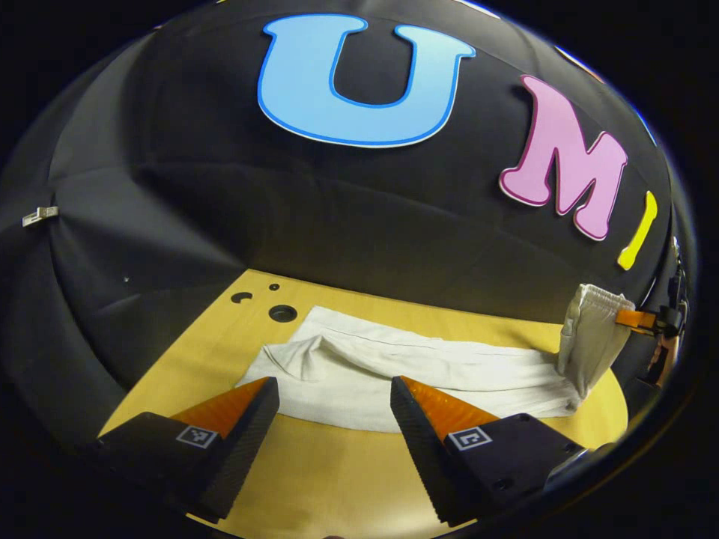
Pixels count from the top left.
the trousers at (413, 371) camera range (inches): 13.5
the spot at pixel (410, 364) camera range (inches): 13.9
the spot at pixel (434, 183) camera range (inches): 13.2
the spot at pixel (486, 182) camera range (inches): 12.6
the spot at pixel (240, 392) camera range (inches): 4.2
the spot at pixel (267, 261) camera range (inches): 19.9
